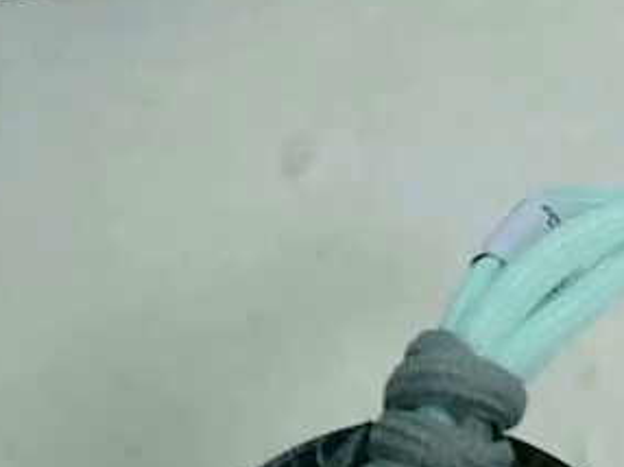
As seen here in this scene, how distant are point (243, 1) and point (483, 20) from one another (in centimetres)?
9.6

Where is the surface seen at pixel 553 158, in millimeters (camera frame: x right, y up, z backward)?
(83, 26, -334)

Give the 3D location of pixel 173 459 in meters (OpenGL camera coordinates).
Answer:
(-0.045, -0.075, -0.333)

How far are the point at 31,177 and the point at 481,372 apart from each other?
0.30 m

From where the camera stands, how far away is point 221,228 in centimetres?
36.3

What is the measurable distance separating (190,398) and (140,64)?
5.43 inches

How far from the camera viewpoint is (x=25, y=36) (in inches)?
16.69

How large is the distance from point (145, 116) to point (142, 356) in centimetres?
9.5

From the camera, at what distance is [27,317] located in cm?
37.3

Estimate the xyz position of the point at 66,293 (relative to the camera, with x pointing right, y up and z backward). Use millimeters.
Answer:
(-86, -22, -372)

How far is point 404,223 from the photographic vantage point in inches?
13.45

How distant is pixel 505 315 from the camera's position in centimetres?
13.7

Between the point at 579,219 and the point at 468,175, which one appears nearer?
the point at 579,219

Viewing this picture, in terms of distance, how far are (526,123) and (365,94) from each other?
2.43 inches

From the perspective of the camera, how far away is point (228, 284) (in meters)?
0.35

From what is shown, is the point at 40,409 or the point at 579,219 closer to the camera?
the point at 579,219

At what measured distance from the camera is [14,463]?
13.82 inches

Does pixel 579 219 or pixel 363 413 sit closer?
pixel 579 219

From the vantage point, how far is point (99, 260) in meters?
0.37

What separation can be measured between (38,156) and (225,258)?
0.09 m

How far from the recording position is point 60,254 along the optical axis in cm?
37.9
